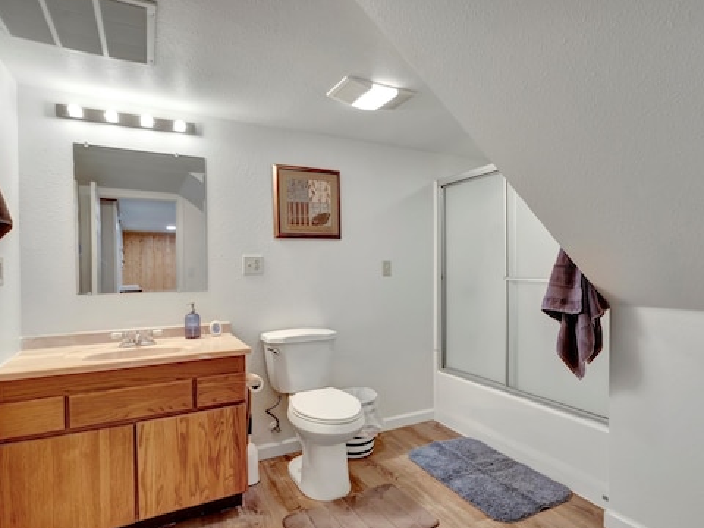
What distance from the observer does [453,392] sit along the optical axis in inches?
119

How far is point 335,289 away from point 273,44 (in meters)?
1.58

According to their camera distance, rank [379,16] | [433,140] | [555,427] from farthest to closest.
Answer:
[433,140]
[555,427]
[379,16]

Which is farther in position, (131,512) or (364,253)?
(364,253)

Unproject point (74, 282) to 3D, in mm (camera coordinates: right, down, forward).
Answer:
(-1428, 99, 2302)

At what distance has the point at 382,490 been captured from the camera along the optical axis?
2215 millimetres

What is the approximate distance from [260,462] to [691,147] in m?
2.66

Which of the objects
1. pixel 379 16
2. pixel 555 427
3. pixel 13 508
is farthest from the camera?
pixel 555 427

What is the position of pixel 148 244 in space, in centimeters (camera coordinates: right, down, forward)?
(-113, -11, 246)

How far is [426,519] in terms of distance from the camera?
76.0 inches

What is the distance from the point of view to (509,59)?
113 centimetres

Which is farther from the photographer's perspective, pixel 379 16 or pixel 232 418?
pixel 232 418

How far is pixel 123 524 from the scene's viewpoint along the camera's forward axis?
73.8 inches

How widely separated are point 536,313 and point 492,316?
0.38 m

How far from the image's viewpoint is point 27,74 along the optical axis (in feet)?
6.87

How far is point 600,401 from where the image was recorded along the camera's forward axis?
2077 millimetres

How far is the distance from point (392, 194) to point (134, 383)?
2.02 meters

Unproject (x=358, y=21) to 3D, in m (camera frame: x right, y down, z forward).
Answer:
(0.03, -0.89, 1.56)

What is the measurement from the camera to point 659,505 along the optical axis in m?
1.60

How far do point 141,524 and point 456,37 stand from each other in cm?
236

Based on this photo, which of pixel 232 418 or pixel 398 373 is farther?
pixel 398 373

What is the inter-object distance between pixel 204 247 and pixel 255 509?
4.78ft

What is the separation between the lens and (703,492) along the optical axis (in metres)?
1.47
